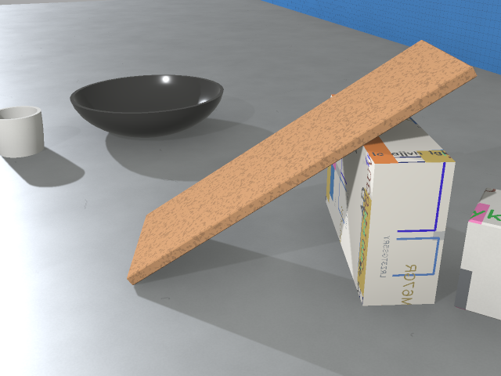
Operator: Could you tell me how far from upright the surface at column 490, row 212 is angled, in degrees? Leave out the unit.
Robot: 90
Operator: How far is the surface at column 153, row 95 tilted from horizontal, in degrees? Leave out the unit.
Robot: 45
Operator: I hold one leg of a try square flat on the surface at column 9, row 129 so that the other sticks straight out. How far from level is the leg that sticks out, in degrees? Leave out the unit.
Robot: 3
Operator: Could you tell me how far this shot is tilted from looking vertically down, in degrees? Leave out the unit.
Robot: 66
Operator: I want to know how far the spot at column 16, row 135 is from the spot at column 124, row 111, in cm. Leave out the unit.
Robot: 11.4
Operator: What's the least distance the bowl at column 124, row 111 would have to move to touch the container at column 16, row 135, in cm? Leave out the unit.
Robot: 2.4
